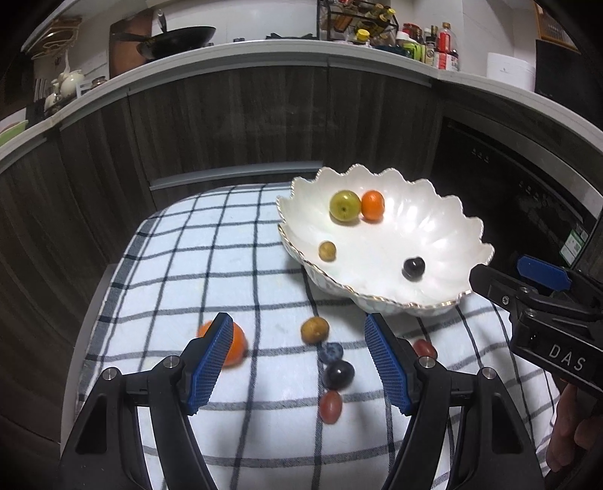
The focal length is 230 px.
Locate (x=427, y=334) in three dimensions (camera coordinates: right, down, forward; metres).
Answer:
(0.138, 0.083, 0.212)

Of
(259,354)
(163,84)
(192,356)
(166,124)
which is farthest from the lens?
(166,124)

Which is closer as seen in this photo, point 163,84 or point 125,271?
point 125,271

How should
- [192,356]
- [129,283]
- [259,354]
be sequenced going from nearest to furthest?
[192,356]
[259,354]
[129,283]

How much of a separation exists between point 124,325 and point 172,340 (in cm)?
7.3

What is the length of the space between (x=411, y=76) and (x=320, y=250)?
672 millimetres

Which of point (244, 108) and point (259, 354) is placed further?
point (244, 108)

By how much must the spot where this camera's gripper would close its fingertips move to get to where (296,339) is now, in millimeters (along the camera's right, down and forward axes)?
(-2, 46, 85)

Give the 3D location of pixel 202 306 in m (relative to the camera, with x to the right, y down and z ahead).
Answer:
(-0.107, 0.055, 0.238)

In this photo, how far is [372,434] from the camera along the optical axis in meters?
0.142

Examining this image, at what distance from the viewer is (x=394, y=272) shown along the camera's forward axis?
27.1 centimetres

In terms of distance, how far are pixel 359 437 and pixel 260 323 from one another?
0.146m

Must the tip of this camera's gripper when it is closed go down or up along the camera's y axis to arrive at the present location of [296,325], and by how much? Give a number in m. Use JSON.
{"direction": "down", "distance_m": 0.035}

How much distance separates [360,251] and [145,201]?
0.737 m

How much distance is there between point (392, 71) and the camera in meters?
0.482

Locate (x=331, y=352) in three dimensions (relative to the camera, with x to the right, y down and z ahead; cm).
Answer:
(2.9, 8.5, 19.2)

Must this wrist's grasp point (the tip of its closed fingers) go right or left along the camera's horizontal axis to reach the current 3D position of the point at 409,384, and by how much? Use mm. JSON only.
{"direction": "right", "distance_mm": 37}

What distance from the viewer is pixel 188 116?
514 millimetres

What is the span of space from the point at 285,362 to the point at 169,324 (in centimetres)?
13.2

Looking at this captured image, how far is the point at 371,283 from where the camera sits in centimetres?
25.9

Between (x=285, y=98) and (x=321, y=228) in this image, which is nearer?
(x=321, y=228)

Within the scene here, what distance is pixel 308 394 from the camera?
6.85 inches

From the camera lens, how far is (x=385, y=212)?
363mm

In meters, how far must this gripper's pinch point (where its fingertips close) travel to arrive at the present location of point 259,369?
0.098

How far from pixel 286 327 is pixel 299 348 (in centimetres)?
2.7

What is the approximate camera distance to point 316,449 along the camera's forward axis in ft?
0.444

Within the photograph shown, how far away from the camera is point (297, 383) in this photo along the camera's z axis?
0.599ft
